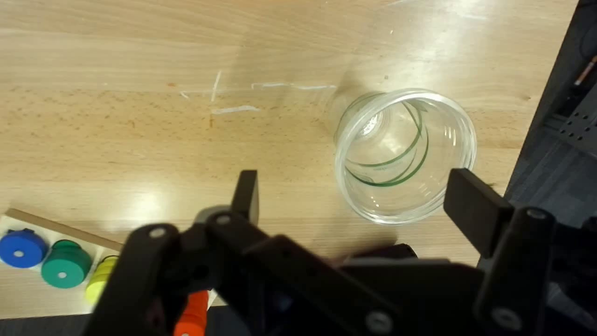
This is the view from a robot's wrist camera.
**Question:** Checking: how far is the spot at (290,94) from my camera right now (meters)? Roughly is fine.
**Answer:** 0.31 m

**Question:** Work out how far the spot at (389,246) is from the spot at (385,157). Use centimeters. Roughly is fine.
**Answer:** 12 cm

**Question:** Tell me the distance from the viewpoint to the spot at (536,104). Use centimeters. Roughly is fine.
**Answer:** 35 cm

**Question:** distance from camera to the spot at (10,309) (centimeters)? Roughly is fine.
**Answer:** 36 cm

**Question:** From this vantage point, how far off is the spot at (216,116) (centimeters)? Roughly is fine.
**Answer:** 31 cm

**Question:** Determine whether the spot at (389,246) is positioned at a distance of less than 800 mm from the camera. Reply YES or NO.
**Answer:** YES

